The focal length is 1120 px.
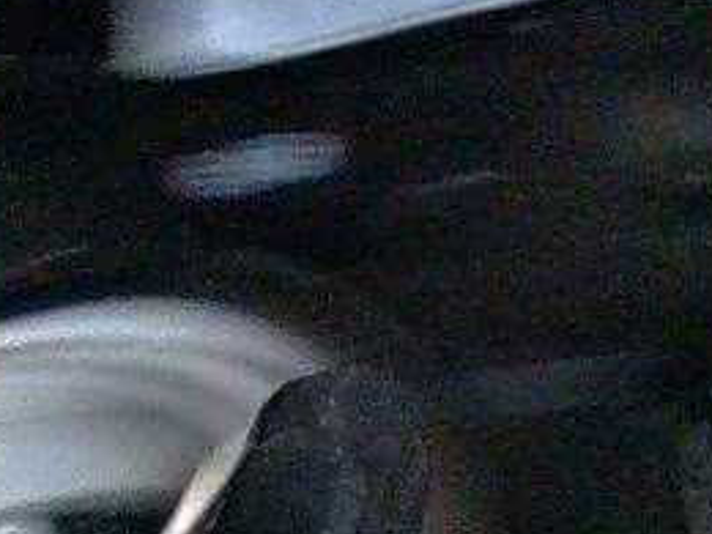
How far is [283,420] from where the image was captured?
8.6 cm

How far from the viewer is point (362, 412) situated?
0.09 m

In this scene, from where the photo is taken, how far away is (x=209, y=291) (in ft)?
1.41

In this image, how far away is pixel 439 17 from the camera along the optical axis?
35.9 cm

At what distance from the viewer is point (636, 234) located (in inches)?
12.52

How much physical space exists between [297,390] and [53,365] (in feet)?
1.40

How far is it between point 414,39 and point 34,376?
0.24 m

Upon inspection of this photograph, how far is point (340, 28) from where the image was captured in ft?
1.23

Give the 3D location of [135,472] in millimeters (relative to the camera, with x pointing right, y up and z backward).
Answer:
(-100, -94, -514)

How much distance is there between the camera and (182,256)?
43.5 cm

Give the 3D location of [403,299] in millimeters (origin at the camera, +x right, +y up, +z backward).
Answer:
(16, -11, -360)

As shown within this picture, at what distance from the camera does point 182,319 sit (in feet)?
1.46

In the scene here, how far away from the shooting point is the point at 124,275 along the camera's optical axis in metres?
0.45

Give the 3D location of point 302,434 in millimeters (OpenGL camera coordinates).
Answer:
(-4, -13, -84)
